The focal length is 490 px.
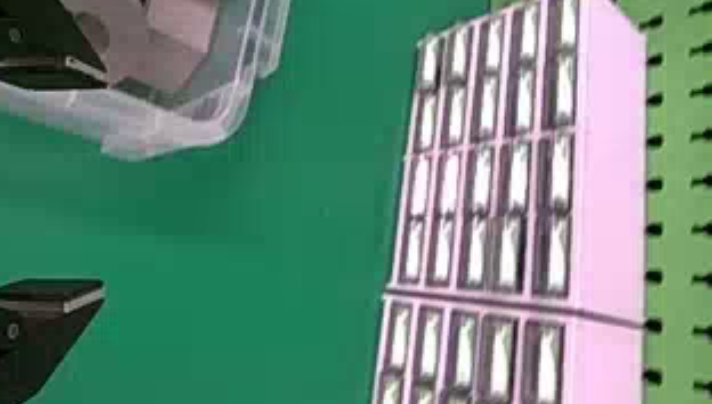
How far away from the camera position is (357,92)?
0.59 meters

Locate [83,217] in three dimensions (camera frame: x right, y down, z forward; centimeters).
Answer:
(-21.8, 1.3, 37.6)

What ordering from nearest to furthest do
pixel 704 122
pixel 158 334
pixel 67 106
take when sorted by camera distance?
pixel 67 106 < pixel 158 334 < pixel 704 122

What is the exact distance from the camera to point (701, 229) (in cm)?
53.1

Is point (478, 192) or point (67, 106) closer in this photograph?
point (67, 106)

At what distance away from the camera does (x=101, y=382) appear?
0.38 m

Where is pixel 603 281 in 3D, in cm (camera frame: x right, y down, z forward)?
(22.9, 7.4, 48.1)

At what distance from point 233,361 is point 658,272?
45.0cm

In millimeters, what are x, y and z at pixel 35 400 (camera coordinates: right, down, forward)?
(-238, 148, 348)

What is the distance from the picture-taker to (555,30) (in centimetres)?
51.9

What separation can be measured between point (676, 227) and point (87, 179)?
1.876 feet

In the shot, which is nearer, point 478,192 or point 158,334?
point 158,334

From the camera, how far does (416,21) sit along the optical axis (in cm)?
67.2

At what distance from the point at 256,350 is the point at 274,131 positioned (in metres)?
0.22

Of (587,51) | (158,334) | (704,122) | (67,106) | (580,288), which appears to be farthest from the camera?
(704,122)

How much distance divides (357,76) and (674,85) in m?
0.35

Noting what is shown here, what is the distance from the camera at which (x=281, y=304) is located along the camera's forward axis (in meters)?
0.50

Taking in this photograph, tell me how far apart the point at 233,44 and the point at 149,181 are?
6.04 inches

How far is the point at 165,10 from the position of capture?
33.9cm

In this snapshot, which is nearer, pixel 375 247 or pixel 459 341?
pixel 459 341

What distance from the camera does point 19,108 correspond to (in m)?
0.32

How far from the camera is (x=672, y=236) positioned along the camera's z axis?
1.774ft

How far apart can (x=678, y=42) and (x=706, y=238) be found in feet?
0.74
